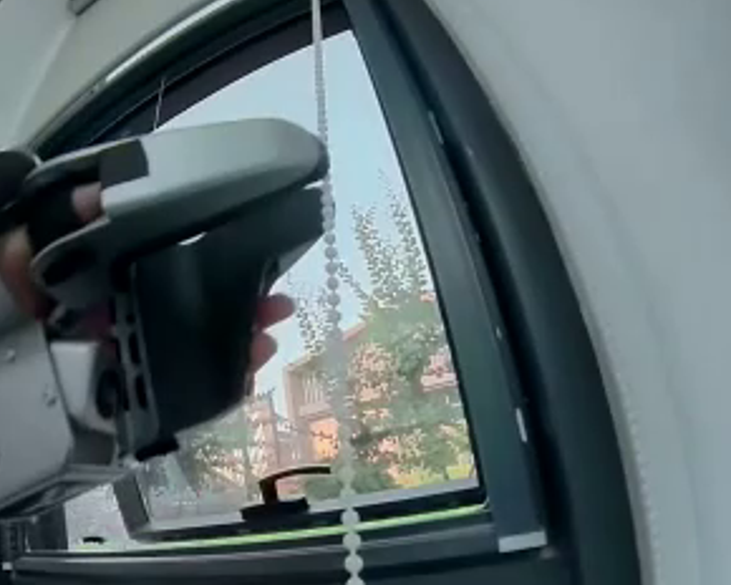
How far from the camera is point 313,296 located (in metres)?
0.563

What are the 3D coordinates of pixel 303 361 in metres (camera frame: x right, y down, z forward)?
(-0.090, 0.098, 0.545)

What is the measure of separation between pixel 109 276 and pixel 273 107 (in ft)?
1.917

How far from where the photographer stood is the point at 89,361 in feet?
0.334

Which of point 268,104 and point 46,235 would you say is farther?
point 268,104

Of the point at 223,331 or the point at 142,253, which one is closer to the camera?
the point at 142,253

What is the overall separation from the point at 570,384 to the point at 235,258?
7.62 inches

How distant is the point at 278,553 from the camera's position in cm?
24.8

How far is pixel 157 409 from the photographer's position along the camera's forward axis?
0.457 ft

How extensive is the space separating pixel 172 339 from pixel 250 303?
0.116ft

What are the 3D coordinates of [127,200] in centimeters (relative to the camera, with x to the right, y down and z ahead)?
(-7.3, -3.2, 11.1)

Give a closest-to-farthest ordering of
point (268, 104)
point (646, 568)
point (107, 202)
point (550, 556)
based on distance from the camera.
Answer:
point (107, 202), point (646, 568), point (550, 556), point (268, 104)

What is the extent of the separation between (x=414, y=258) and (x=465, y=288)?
0.229m

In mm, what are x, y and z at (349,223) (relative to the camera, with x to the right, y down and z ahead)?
(-23, -98, 554)

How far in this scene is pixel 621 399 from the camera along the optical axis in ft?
0.595

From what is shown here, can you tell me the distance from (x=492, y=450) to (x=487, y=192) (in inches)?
7.24

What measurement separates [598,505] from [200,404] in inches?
8.56

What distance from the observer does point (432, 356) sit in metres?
0.482

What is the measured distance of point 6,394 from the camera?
3.49 inches

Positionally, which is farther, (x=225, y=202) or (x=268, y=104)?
(x=268, y=104)

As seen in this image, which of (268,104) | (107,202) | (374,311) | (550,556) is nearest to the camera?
(107,202)

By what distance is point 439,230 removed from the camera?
316 mm

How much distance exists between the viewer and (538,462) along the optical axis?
227 millimetres
